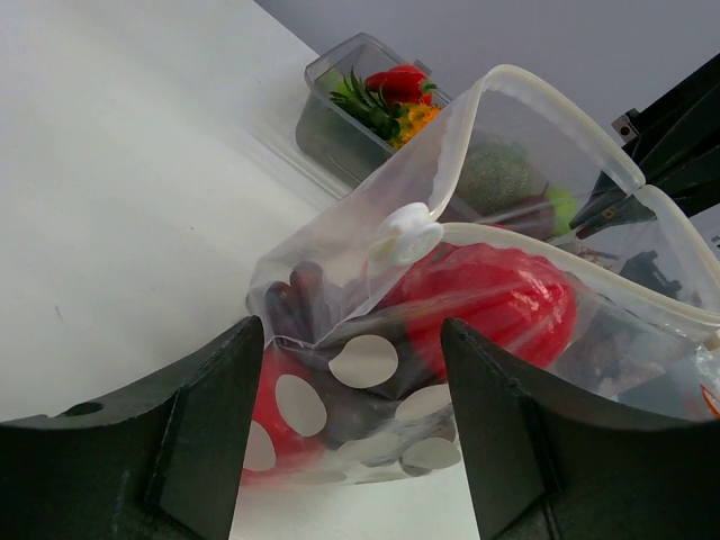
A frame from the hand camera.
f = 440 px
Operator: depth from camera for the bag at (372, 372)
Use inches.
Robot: The camera is 7 inches from the bag at (372, 372).
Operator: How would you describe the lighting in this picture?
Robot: Dim and fairly even
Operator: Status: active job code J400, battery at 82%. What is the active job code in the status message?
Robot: The active job code is J400.
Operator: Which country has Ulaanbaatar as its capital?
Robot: Mongolia
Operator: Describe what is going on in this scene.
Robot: Dark gripper fingers are positioned around a clear plastic bag with a white slider and oval marks, with red and dark items visible in or through it. Behind it, a clear container holds colourful items that look like produce, including something red and something orange-yellow. Another dark gripper-like device reaches in from the right near the bag's open top.
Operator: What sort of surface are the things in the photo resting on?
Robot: They are on a plain, smooth white surface.
